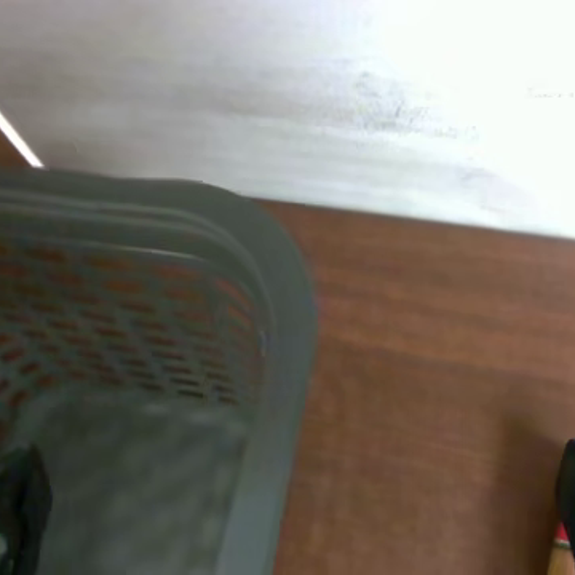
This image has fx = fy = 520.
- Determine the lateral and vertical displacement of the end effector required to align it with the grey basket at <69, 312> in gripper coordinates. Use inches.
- left 5.9 in, down 3.4 in
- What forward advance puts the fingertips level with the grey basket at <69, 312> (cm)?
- approximately 21.6 cm
